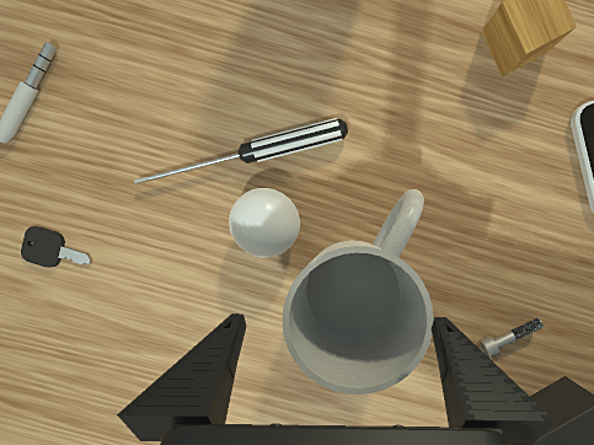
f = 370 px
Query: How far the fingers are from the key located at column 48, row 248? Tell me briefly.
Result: Approximately 8.8 inches.
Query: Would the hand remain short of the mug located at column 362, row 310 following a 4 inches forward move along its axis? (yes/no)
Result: no
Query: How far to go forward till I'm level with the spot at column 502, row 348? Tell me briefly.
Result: About 2.2 inches.
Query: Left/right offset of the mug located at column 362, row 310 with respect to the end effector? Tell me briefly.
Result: Maybe 0.6 inches to the right.
